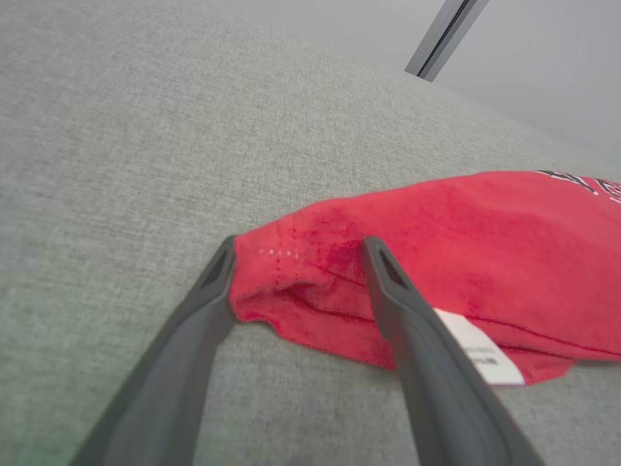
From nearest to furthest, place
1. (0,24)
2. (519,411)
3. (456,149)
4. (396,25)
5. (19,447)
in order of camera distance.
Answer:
(19,447), (519,411), (0,24), (456,149), (396,25)

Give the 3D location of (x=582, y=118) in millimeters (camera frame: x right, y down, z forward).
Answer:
(581, -244, 644)

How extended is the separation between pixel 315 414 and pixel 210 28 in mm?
232

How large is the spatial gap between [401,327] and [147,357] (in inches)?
2.17

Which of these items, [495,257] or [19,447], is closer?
[19,447]

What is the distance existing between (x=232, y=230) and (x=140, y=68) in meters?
0.105

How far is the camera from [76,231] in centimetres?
9.5

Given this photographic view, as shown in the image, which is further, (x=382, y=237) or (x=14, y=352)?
(x=382, y=237)

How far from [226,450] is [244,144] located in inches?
4.51

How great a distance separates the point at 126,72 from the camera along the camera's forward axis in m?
0.146

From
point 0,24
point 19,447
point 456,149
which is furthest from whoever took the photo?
point 456,149

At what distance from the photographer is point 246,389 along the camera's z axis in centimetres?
8.7

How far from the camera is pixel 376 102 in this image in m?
0.217

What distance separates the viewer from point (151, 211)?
10.7 cm

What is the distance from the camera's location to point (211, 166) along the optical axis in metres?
0.128

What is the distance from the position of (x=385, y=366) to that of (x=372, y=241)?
0.134ft

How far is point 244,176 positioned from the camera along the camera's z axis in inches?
5.17

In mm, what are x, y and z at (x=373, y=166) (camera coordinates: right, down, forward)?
(33, -36, 166)

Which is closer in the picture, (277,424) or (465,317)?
(277,424)

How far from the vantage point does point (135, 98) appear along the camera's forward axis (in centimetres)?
13.7

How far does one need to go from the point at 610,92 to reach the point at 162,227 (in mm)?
868

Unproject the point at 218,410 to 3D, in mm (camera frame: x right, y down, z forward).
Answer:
(-24, 45, 82)

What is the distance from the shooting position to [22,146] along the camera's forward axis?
106 mm
